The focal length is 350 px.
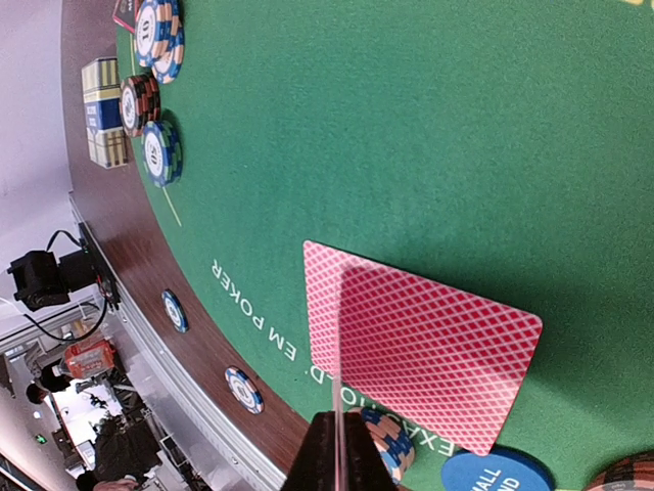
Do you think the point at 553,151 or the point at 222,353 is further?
the point at 222,353

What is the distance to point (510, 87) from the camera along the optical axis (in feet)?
0.222

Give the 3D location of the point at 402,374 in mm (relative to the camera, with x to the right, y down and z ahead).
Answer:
(25, 48, 118)

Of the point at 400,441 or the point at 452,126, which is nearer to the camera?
the point at 452,126

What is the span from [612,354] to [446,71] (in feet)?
0.283

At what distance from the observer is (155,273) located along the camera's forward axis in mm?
280

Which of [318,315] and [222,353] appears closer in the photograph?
[318,315]

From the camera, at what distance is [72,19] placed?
31.2cm

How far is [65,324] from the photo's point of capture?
0.684 meters

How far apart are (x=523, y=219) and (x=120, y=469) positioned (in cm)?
308.7

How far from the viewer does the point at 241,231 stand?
0.519ft

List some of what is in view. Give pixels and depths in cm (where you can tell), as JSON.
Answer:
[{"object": "round green felt mat", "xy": [409, 123], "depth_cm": 8.8}, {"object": "flat pink-backed card", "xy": [428, 348], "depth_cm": 10.6}, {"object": "round blue marker button", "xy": [498, 478]}, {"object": "pink-backed playing card", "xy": [335, 385]}]

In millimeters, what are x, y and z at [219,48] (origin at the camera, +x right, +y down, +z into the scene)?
(-49, -84, 128)

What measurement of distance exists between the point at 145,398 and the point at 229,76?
83.1 cm

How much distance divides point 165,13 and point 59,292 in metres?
0.480

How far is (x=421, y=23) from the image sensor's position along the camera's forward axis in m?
0.075

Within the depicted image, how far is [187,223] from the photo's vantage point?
195mm

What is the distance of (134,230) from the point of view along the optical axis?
291 mm
